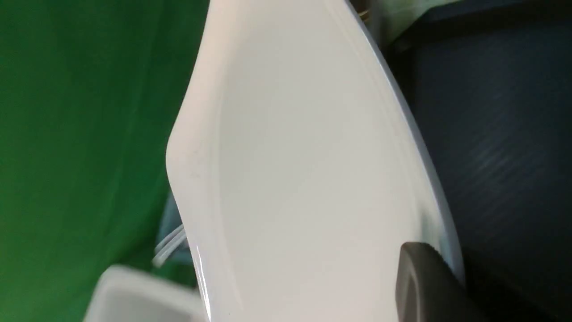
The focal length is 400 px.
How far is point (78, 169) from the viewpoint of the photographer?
1.745 feet

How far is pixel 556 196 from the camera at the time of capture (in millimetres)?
393

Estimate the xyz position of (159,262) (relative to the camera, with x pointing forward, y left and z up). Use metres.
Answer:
(0.601, 0.190, -0.143)

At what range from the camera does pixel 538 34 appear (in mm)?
469

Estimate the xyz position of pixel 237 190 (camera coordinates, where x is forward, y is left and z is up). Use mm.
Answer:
(259, 32, -16)

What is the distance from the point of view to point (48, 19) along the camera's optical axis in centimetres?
50.8

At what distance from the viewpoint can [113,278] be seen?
0.538 m

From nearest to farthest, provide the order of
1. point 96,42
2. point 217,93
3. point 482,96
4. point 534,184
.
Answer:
point 217,93
point 534,184
point 482,96
point 96,42

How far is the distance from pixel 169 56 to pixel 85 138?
19.6 centimetres

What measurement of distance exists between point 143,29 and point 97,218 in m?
0.289

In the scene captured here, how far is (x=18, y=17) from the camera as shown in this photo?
0.479 meters

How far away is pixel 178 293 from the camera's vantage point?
460 millimetres

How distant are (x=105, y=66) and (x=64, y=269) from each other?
27.6 centimetres

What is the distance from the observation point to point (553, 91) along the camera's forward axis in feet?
1.419

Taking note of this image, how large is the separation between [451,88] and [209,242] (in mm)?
377

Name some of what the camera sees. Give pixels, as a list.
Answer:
- plate (304, 169)

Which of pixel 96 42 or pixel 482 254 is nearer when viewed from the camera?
pixel 482 254
